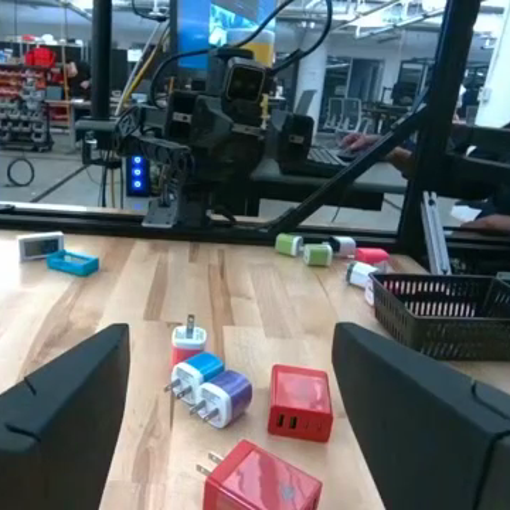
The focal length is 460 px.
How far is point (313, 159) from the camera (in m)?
1.042
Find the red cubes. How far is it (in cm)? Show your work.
Location: (298, 400)
Endpoints: (298, 438), (304, 367)
Size in the image = √((304 - 298)² + (438 - 367)²) = 71 px
Physical size ≈ 5.5 cm
Depth = focal length · physical size / size in the image = 460 · 5.5 / 71 = 35.6 cm
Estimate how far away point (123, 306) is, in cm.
51.0
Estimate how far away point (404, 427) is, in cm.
7.7
